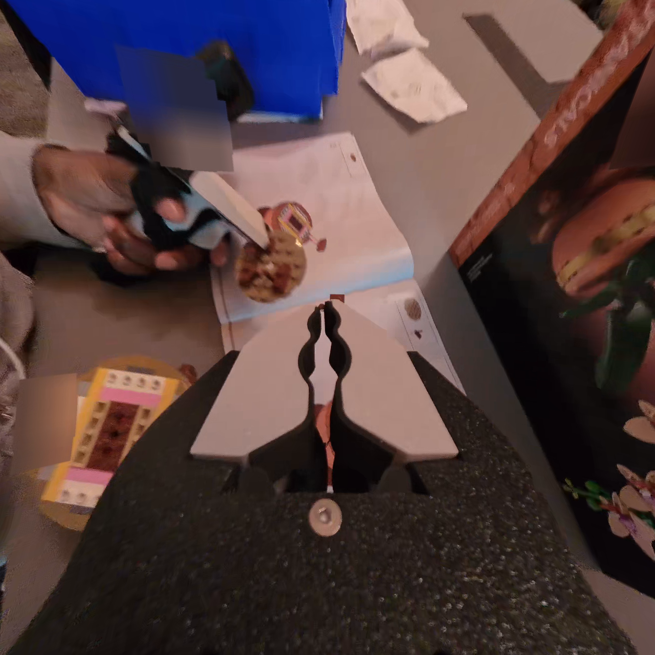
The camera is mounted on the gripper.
Checking the open instruction booklet at pixel 372,227 against the round tan-and-brown lego disc at pixel 271,271, the one with less depth is the round tan-and-brown lego disc.
Seen from the camera, the spot at 188,404 lies at a depth of 0.075 meters.
Straight-line distance, the spot at 368,188 to the open instruction booklet at pixel 372,227: 0.055 meters.
Between the spot at 365,517 and the spot at 390,175, the more distant from the lens is the spot at 390,175.
